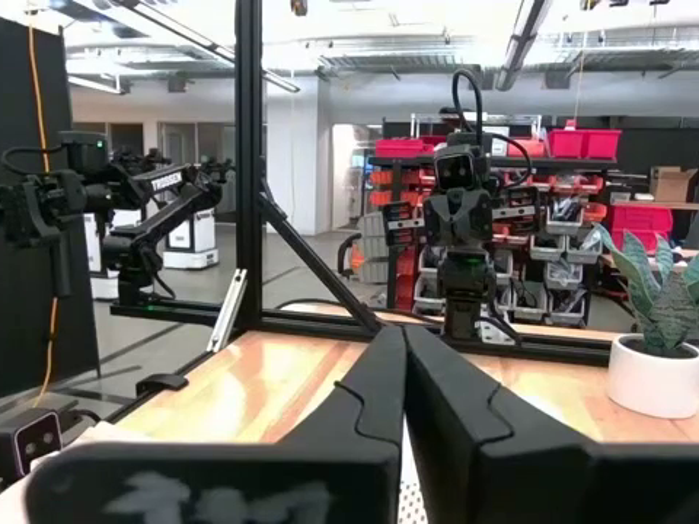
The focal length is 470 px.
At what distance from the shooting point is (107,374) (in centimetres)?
273.7

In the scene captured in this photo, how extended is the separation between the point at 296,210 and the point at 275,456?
5.887 m

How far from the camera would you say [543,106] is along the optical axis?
5.330 meters

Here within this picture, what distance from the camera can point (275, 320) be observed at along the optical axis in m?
0.859

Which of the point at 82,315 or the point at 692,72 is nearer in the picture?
the point at 82,315

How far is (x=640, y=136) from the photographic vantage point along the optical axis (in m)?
4.763

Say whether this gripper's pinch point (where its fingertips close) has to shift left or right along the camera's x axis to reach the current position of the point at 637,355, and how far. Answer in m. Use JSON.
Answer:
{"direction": "right", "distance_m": 0.347}

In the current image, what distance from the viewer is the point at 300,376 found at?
25.91 inches

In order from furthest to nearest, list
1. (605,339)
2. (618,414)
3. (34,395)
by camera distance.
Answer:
(34,395)
(605,339)
(618,414)

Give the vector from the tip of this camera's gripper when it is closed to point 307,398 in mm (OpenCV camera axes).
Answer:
(-64, 153, 485)

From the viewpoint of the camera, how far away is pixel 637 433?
530 millimetres

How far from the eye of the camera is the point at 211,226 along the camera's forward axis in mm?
5574

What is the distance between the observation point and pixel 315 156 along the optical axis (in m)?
5.764

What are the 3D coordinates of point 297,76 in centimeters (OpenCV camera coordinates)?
(-62.6, -225.1, 571.9)

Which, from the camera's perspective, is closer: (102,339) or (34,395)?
(34,395)

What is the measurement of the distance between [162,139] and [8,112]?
11.383 feet

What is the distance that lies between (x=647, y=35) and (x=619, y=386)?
18.840 ft

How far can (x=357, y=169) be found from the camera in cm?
587.4

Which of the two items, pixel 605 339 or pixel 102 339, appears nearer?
pixel 605 339

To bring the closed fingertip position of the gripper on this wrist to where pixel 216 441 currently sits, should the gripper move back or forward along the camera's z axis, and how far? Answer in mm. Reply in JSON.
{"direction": "forward", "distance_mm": 380}

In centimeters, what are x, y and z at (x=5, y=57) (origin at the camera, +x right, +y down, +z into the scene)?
(-159.2, -94.5, 218.0)

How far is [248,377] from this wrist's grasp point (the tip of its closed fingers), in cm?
58.3

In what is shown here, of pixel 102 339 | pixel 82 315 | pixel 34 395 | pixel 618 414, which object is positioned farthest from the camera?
pixel 102 339

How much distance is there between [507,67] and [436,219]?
214.31 inches

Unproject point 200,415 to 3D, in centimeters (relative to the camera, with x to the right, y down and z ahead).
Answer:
(-17.3, 17.8, 54.5)

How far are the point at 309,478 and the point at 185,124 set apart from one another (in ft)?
19.795

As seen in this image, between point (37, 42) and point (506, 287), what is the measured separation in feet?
8.846
